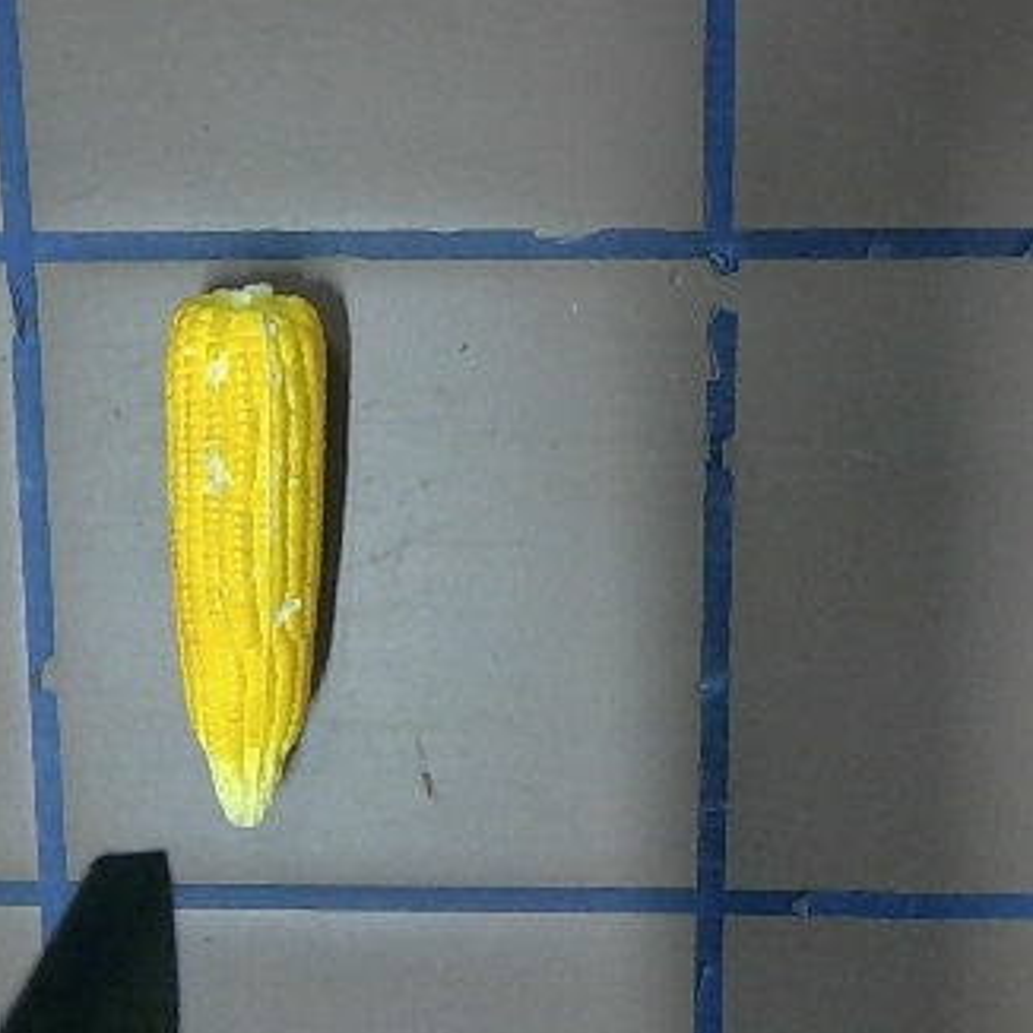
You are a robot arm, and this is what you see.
Q1. Before I do anything, I need to know how wide the corn at (245, 372) is. [millimeters] Answer in a sentence.
A1. I'd say 48 millimetres.

Q2. What would a ruler say the corn at (245, 372) is, lengthwise in millimeters? Tell me briefly.
A2. Roughly 187 millimetres.

